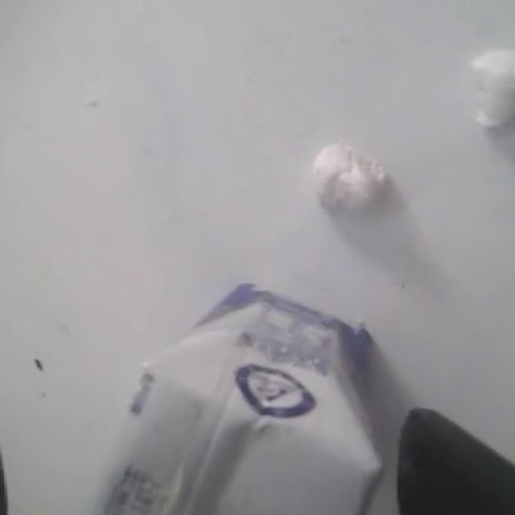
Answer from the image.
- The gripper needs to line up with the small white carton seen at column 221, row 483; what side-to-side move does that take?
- right 5 mm
